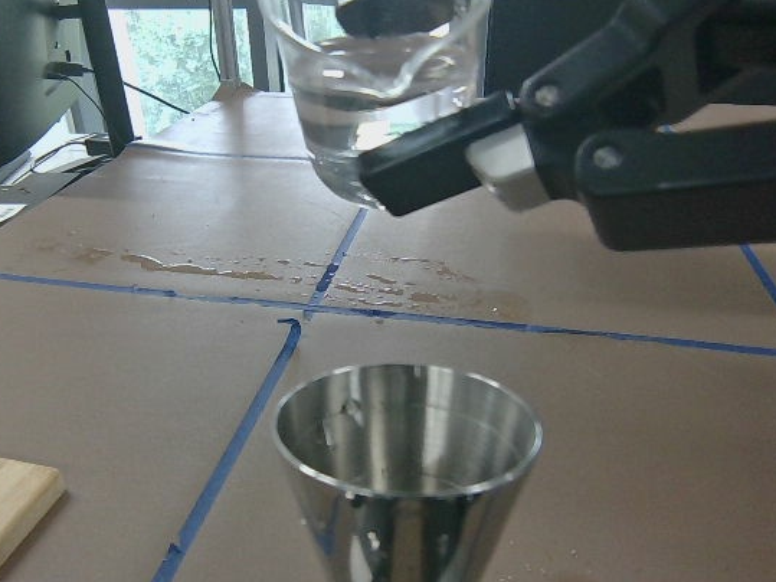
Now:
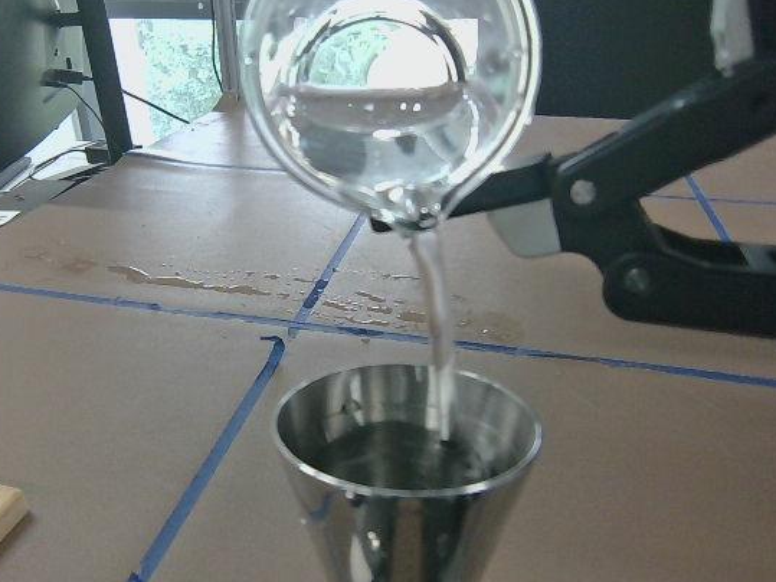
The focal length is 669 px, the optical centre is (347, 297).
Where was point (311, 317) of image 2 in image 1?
[325, 300]
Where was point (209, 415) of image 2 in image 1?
[232, 395]
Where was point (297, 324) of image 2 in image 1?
[311, 307]
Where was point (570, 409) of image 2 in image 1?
[581, 381]
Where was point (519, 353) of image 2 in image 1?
[528, 330]
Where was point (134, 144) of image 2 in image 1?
[135, 135]
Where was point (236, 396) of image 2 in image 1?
[257, 377]
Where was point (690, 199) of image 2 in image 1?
hidden
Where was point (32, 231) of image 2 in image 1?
[42, 222]
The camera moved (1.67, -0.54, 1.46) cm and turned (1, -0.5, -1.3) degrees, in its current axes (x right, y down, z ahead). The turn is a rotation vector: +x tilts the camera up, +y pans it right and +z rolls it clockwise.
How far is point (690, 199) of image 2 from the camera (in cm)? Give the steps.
In image 1: hidden, so can't triangulate
Depth ≈ 83.0 cm
